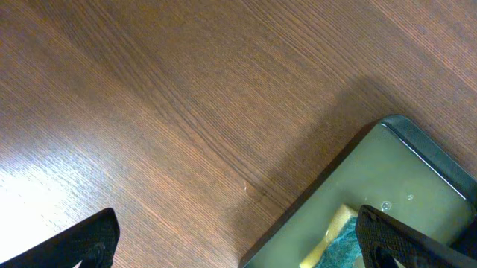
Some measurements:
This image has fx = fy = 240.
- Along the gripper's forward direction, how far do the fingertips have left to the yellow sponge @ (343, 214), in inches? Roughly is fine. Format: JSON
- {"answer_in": 6}
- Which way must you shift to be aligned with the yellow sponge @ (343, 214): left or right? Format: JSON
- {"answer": "right"}
